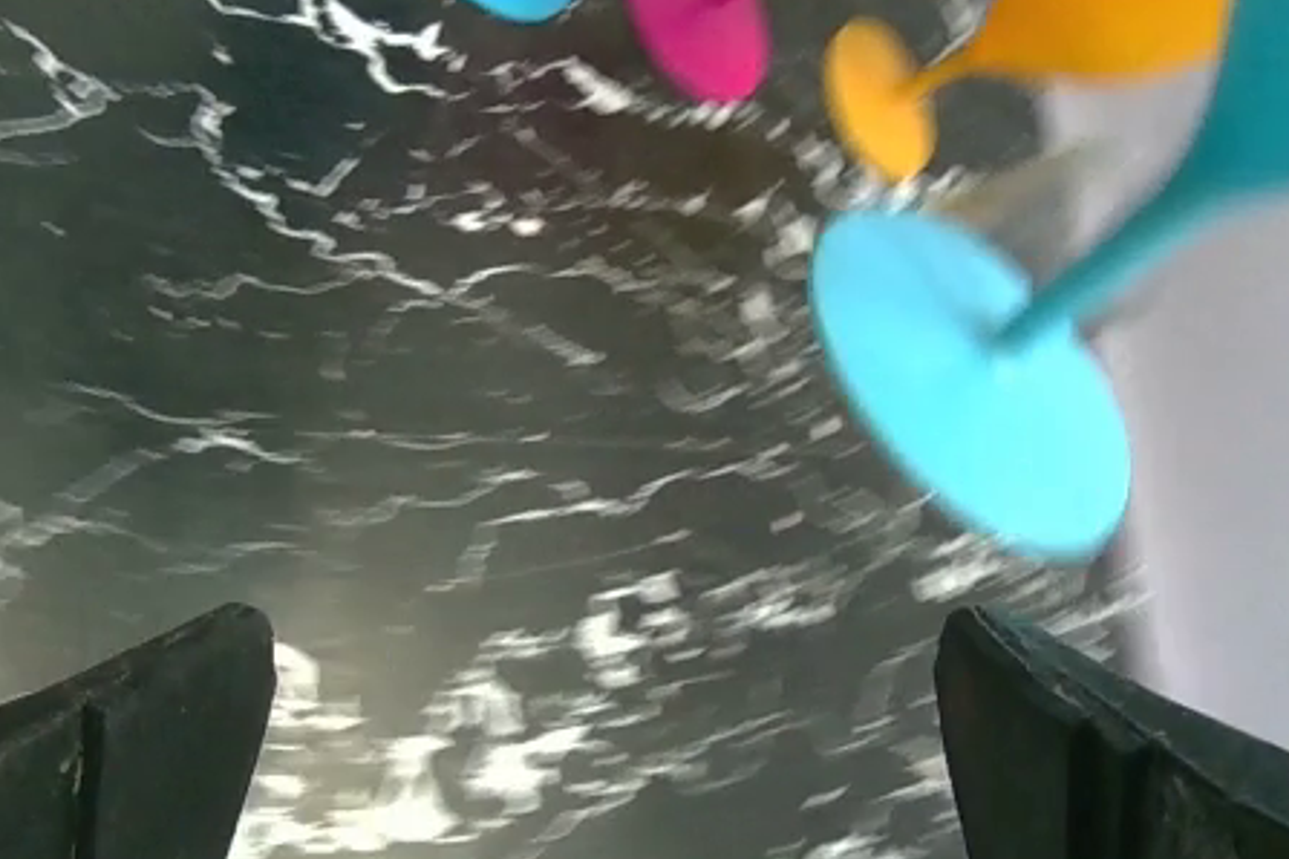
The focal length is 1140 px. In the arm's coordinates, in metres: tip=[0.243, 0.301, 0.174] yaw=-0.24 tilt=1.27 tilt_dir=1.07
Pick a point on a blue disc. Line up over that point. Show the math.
Blue disc: pixel (1013, 436)
Spot straight below the gripper: (175, 722)
Error right in the image: about 0.076 m
Error up in the image: about 0.040 m
Image right, in the arm's axes = (cos(yaw), sin(yaw)) = (cos(-0.24), sin(-0.24)) = (0.971, -0.238)
Image up, in the arm's axes = (-sin(yaw), cos(yaw)) = (0.238, 0.971)
Move = error right * image right + error up * image up = 0.076 * (0.971, -0.238) + 0.040 * (0.238, 0.971) = (0.083, 0.021) m
Goal = tip + move = (0.243, 0.301) + (0.083, 0.021) = (0.326, 0.322) m
Distance to move = sqrt(0.083^2 + 0.021^2) = 0.086 m
Lined up before moving (within 0.02 m)? 0.086 >= 0.02, so no
